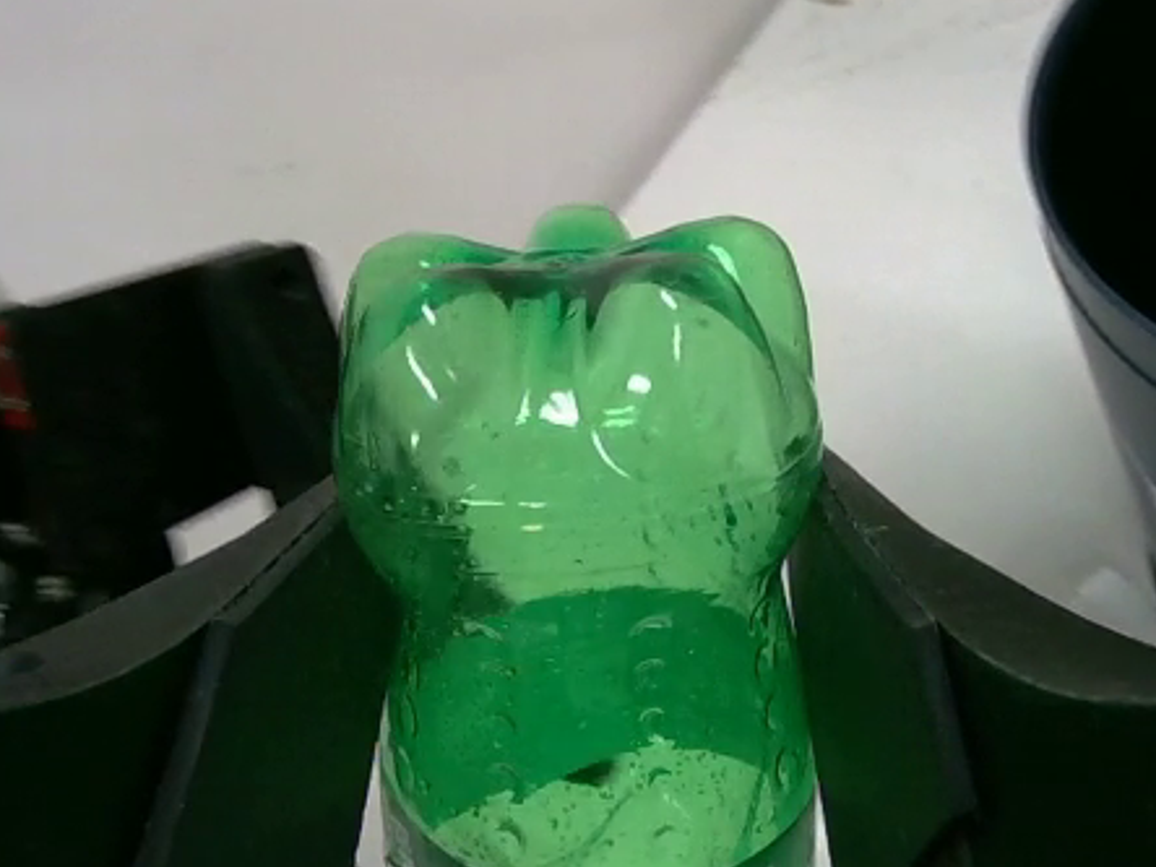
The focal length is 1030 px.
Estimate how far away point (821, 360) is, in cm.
60.9
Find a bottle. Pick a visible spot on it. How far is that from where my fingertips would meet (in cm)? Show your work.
Where the fingertips would meet: pixel (599, 466), depth: about 14.9 cm
Bottle: pixel (581, 428), depth: about 10.7 cm
Ahead = object depth - fingertip depth = 10.7 - 14.9 = -4.2 cm
Right of the fingertips: about 0.0 cm
Down from the fingertips: about -0.9 cm
Straight-line distance = sqrt(ahead^2 + right^2 + down^2) = sqrt((-4.2)^2 + 0.0^2 + (-0.9)^2) = 4.3 cm
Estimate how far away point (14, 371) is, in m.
0.177
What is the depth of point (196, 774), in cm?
7.4
